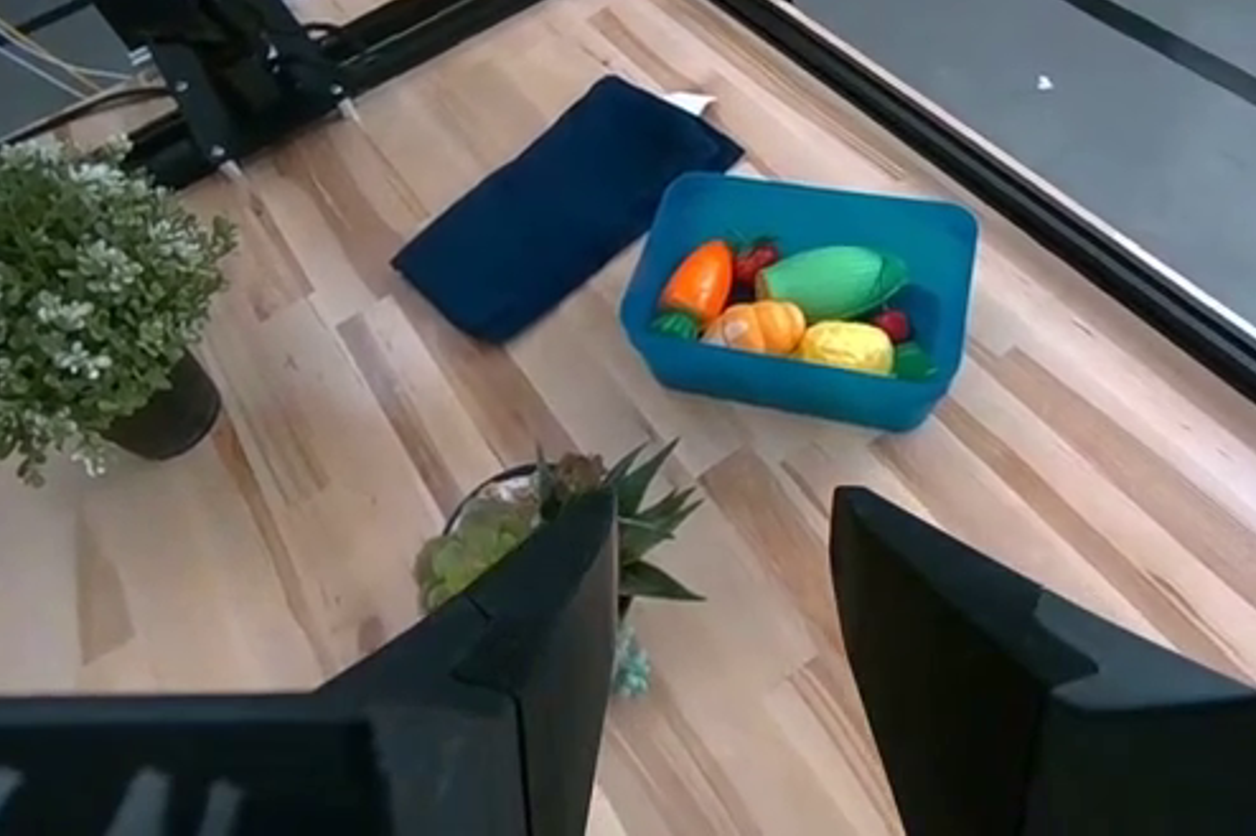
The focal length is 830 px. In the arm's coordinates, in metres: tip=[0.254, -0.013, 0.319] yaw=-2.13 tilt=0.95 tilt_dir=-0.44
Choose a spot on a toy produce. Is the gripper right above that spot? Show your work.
Toy produce: pixel (756, 326)
Where the gripper would land: (797, 805)
Gap right in the image ≈ 0.000 m
Gap up in the image ≈ 0.238 m
Image right, in the arm's axes = (cos(yaw), sin(yaw)) = (cos(-2.13), sin(-2.13)) = (-0.531, -0.848)
Image up, in the arm's axes = (-sin(yaw), cos(yaw)) = (0.848, -0.531)
Move = gap right * image right + gap up * image up = 0.000 * (-0.531, -0.848) + 0.238 * (0.848, -0.531) = (0.202, -0.126) m
New position = tip + move = (0.254, -0.013) + (0.202, -0.126) = (0.456, -0.139) m
Length of the move = sqrt(0.202^2 + (-0.126)^2) = 0.238 m
Lined up (within 0.02 m)? 0.238 >= 0.02, so no
